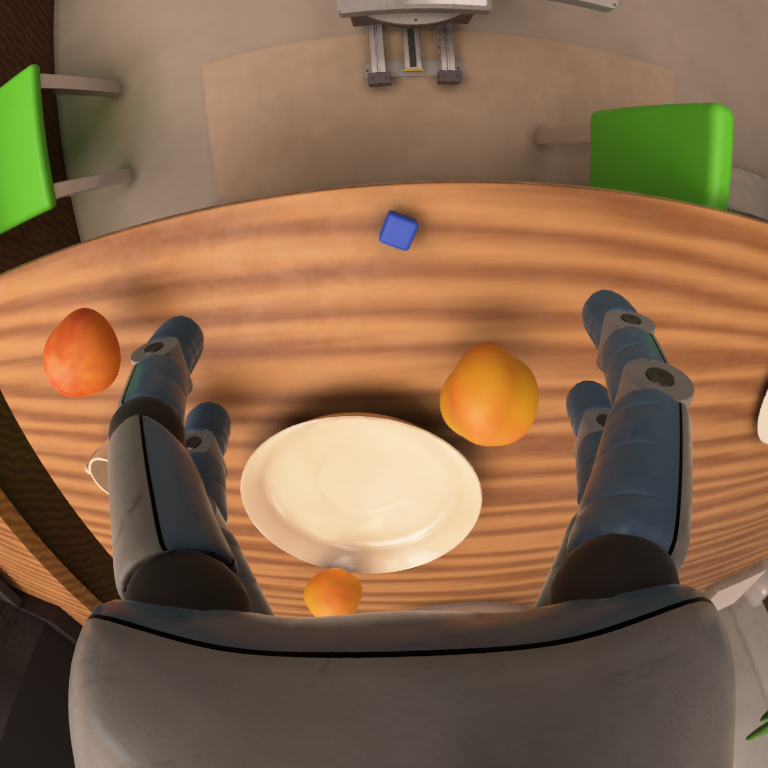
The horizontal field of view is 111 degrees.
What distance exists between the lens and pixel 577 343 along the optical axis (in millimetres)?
428

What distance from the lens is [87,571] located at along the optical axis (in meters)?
1.163

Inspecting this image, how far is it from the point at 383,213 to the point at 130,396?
32.8cm

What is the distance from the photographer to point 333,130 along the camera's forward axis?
1.086 meters

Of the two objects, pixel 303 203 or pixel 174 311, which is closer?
pixel 303 203

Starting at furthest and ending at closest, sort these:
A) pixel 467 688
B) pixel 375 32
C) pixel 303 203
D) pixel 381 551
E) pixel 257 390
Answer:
pixel 375 32, pixel 381 551, pixel 257 390, pixel 303 203, pixel 467 688

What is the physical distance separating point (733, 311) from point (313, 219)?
559 mm

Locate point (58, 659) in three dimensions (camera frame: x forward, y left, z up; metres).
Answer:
(1.076, 1.537, -1.301)

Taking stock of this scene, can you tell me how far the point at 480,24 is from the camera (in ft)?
2.854

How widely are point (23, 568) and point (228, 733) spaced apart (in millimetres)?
1835

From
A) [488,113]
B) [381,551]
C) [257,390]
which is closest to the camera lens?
[257,390]

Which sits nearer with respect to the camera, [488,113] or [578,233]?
[578,233]

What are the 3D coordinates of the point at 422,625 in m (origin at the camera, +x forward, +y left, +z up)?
(0.034, -0.004, -0.024)

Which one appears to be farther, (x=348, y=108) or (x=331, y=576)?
(x=348, y=108)

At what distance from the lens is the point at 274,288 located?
1.307ft

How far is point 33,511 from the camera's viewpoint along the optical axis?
951 mm

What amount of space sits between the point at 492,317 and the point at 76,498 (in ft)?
2.766

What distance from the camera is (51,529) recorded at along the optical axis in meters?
1.023

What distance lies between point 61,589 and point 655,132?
2.138 metres

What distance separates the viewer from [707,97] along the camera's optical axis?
876mm

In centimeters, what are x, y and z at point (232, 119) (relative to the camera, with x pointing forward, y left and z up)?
(104.7, 50.7, 88.5)

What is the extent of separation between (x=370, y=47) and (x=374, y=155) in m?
0.373

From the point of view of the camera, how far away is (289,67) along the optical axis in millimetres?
959
